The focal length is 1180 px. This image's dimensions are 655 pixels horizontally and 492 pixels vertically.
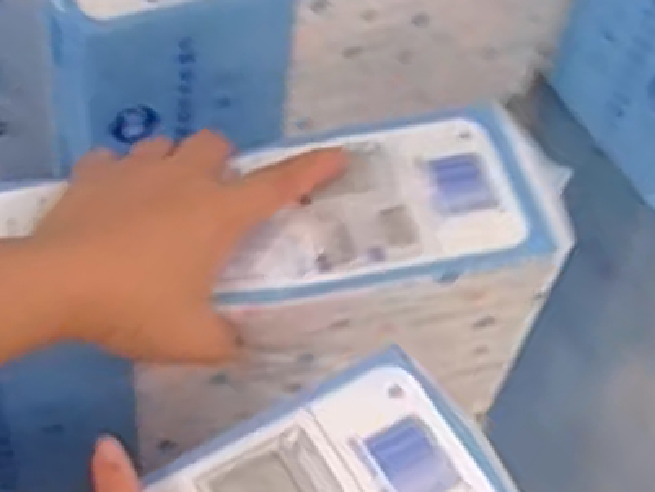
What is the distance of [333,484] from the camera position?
44.9cm

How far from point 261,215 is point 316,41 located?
0.195 m

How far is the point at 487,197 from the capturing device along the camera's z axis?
21.46 inches

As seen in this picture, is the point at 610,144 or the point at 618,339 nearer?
the point at 610,144

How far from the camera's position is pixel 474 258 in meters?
0.528

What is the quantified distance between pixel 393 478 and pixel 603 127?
0.379m

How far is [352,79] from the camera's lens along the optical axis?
71.0cm

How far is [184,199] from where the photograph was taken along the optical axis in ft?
1.577

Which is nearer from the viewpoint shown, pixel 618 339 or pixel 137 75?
pixel 137 75

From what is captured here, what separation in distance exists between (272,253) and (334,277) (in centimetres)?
2.9

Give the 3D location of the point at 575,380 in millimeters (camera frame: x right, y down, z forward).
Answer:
(191, 103, 959)

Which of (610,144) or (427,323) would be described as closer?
(427,323)

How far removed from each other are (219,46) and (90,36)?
0.236ft

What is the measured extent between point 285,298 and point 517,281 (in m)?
0.108

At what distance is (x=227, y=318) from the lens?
19.97 inches

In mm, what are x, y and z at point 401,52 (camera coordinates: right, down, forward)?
(44, -116, 710)

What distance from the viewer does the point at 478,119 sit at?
1.862 feet

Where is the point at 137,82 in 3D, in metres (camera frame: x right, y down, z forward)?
(-0.103, -0.089, 0.632)

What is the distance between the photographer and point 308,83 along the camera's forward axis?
0.697m

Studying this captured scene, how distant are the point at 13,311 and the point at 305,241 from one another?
0.153m

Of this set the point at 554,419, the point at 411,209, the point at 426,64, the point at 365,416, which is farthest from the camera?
the point at 554,419

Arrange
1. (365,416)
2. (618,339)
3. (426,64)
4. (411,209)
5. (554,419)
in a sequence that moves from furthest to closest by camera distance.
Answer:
(554,419)
(618,339)
(426,64)
(411,209)
(365,416)

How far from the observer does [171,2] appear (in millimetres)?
608
